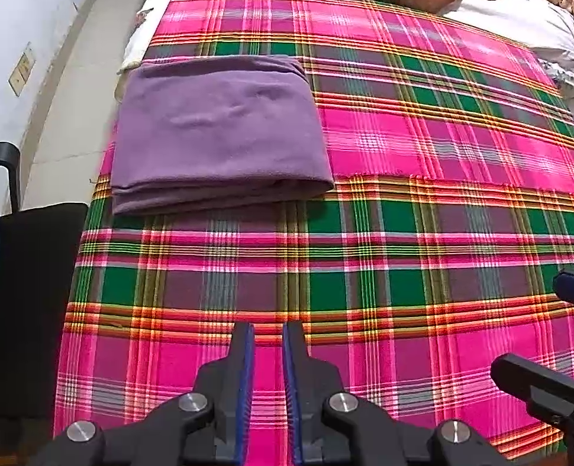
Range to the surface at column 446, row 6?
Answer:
90.2 cm.
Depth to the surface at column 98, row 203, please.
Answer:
32.9 cm.
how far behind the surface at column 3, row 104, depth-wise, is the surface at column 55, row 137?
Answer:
24.5 cm.
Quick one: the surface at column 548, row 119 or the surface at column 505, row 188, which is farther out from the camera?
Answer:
The surface at column 548, row 119.
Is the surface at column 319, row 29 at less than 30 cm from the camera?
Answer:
Nope.
